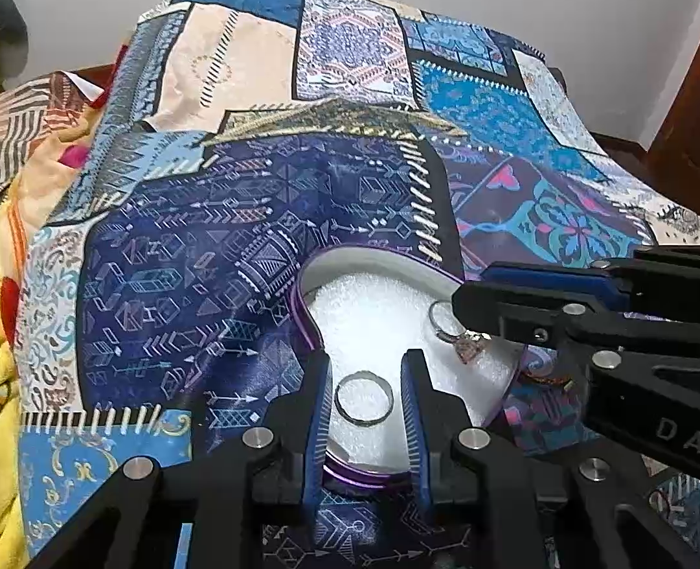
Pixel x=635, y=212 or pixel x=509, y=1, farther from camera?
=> pixel x=509, y=1
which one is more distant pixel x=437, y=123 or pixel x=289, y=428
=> pixel x=437, y=123
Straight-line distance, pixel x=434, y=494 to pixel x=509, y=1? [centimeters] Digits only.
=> 162.8
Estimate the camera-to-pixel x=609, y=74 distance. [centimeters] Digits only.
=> 138.7
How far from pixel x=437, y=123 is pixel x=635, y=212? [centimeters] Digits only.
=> 21.3
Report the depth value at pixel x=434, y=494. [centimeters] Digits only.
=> 6.8
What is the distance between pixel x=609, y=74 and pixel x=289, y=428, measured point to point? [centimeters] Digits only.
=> 205.7
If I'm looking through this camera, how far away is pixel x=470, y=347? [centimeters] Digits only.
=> 15.7
